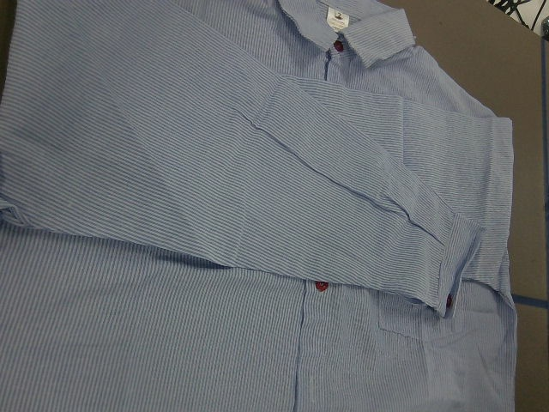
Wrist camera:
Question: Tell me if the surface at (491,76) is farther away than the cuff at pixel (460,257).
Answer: yep

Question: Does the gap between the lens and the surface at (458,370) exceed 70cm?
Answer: nope

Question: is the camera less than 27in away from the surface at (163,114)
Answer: yep

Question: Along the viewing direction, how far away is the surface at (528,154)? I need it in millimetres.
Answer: 542mm

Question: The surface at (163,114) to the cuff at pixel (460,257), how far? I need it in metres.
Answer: 0.340m

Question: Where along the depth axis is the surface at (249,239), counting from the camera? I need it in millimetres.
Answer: 329mm

